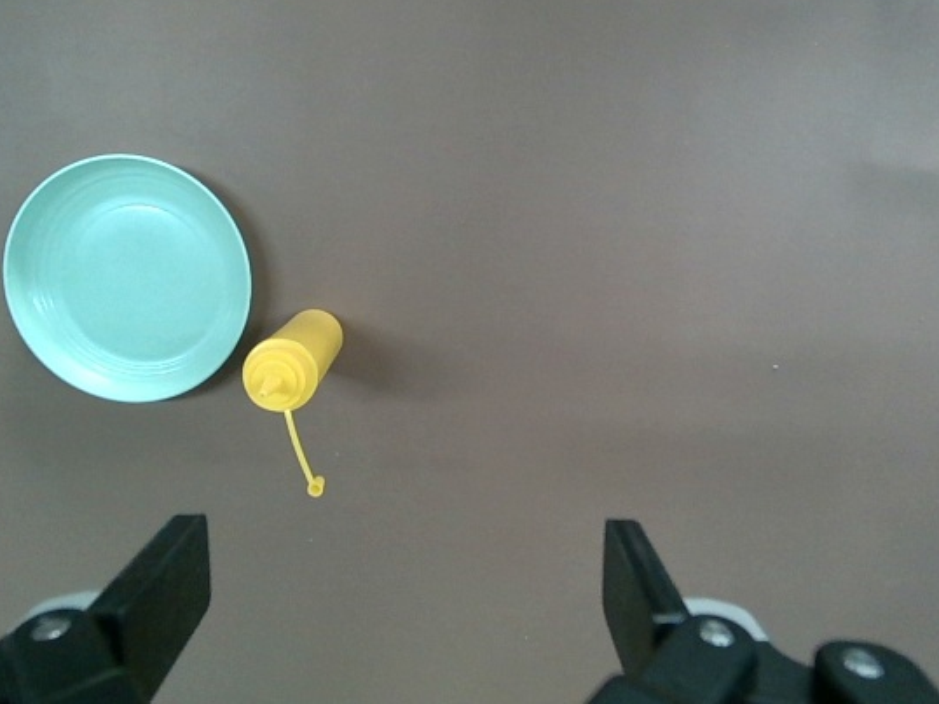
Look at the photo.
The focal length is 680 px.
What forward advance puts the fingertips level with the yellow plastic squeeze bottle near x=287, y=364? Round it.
10 in more.
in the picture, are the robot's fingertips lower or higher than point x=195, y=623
In the picture, the robot's fingertips appear higher than point x=195, y=623.
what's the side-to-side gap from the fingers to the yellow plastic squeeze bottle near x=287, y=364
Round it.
Roughly 4 in to the left for the yellow plastic squeeze bottle near x=287, y=364.
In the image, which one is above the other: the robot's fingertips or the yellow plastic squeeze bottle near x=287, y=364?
In the image, the yellow plastic squeeze bottle near x=287, y=364 is above the robot's fingertips.
